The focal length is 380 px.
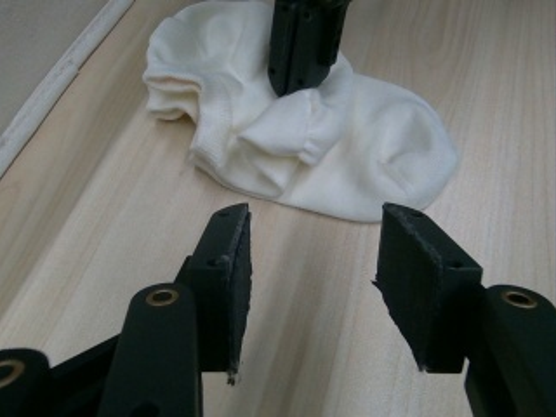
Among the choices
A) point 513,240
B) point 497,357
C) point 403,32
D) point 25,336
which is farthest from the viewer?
point 403,32

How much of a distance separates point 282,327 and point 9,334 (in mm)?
103

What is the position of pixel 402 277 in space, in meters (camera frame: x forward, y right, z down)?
(0.088, 0.029, 0.016)

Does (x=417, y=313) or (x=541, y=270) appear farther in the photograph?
(x=541, y=270)

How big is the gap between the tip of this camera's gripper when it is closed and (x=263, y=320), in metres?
0.053

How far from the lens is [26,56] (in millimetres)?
165

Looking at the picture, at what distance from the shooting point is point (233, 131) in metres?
0.170

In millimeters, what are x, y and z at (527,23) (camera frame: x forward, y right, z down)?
(225, 151, -112)

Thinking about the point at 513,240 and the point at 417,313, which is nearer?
the point at 417,313

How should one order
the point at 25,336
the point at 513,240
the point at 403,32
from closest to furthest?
the point at 25,336, the point at 513,240, the point at 403,32

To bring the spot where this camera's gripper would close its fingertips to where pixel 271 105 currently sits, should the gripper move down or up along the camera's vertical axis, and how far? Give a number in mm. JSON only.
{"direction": "up", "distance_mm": 55}

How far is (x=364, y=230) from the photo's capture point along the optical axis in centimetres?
16.5

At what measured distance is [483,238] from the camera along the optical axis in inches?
6.51

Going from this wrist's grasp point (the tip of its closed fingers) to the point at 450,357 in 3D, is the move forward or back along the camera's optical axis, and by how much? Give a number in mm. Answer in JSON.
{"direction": "back", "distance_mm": 39}

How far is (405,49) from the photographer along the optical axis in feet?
0.692

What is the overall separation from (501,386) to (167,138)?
0.530ft

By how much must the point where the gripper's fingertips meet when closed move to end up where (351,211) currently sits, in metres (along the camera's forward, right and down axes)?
(0.054, 0.022, -0.006)

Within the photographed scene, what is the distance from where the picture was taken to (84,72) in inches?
7.65

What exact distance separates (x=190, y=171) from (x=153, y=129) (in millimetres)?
30

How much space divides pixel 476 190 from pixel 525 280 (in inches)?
1.76

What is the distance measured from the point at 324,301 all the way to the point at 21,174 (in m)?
0.144

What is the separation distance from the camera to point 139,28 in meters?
0.209

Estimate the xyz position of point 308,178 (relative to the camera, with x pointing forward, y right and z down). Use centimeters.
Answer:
(17.4, 1.4, -1.4)

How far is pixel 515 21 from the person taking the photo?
0.738 feet

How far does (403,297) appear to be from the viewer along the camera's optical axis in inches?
3.41

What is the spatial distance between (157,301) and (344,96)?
0.466 ft

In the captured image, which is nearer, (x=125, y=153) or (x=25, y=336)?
(x=25, y=336)
